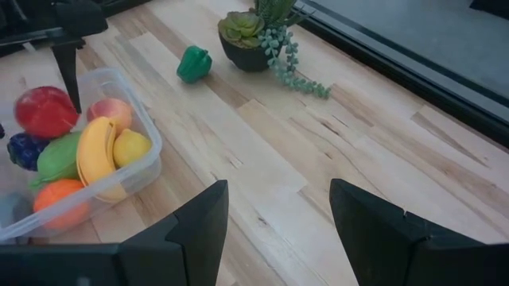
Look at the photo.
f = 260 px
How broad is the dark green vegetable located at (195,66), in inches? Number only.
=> 1.7
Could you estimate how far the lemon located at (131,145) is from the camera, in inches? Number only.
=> 11.5
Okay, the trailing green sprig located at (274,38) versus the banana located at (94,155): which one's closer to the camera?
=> banana
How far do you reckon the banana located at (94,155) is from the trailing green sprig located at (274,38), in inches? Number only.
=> 10.8
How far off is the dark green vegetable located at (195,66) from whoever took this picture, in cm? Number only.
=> 38.3
